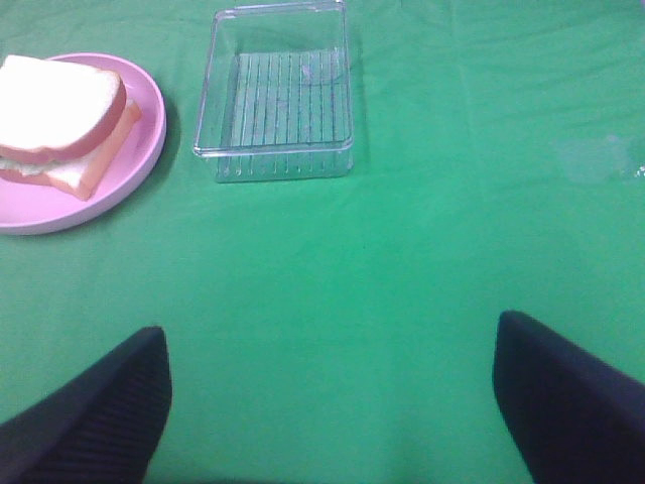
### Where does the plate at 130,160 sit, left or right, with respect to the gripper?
left

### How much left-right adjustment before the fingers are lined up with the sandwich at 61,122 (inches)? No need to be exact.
8 inches to the left

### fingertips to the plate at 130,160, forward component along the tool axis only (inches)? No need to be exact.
about 13 inches

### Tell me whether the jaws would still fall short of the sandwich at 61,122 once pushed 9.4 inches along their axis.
yes

